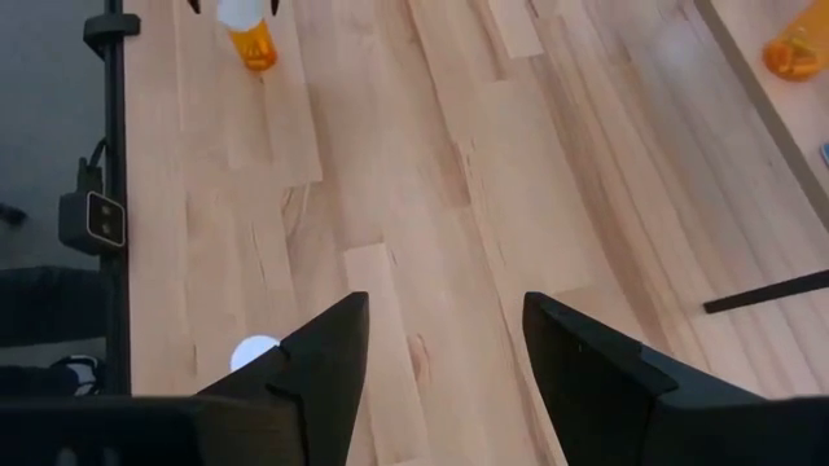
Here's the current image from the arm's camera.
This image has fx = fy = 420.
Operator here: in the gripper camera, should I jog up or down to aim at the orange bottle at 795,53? Up.
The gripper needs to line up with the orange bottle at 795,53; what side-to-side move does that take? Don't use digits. Right twenty-five centimetres.
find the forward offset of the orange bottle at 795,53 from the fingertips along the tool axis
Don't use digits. Twenty-one centimetres.
